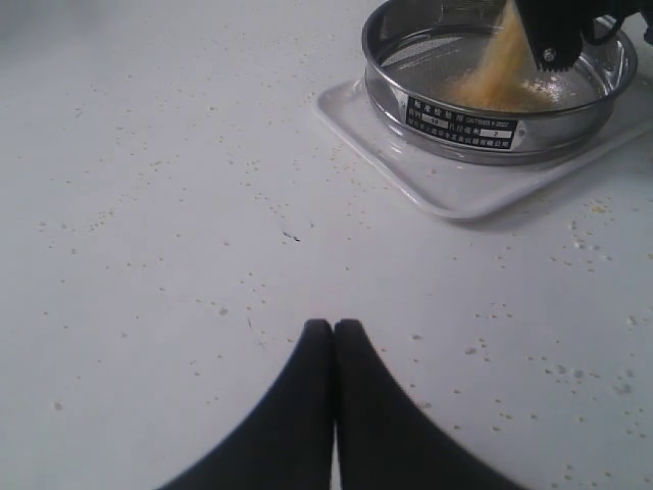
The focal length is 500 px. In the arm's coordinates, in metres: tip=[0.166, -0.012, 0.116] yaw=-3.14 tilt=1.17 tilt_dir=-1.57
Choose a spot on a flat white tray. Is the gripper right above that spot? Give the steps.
Flat white tray: at (459, 194)
Where the gripper would land: below the image
Offset right in the image ≈ 0.089 m
Offset up in the image ≈ 0.196 m
Image right, in the arm's axes = (cos(yaw), sin(yaw)) = (cos(-3.14), sin(-3.14)) = (-1.000, -0.002)
Image up, in the arm's axes = (-sin(yaw), cos(yaw)) = (0.002, -1.000)
Move = offset right × image right + offset up × image up = 0.089 × (-1.000, -0.002) + 0.196 × (0.002, -1.000) = (-0.089, -0.196) m
Target = tip + move = (0.166, -0.012) + (-0.089, -0.196) = (0.077, -0.208) m
Distance to move = √((-0.089)² + (-0.196)²) = 0.215 m
Lined up (within 0.02 m)? 0.215 ≥ 0.02, so no
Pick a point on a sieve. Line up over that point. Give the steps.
Sieve: at (464, 126)
Where the gripper would land: below the image
Offset right in the image ≈ 0.090 m
Offset up in the image ≈ 0.224 m
Image right, in the arm's axes = (cos(yaw), sin(yaw)) = (cos(-3.14), sin(-3.14)) = (-1.000, -0.002)
Image up, in the arm's axes = (-sin(yaw), cos(yaw)) = (0.002, -1.000)
Move = offset right × image right + offset up × image up = 0.090 × (-1.000, -0.002) + 0.224 × (0.002, -1.000) = (-0.090, -0.224) m
Target = tip + move = (0.166, -0.012) + (-0.090, -0.224) = (0.076, -0.236) m
Distance to move = √((-0.090)² + (-0.224)²) = 0.241 m
Lined up to begin with (within 0.02 m)? 0.241 ≥ 0.02, so no
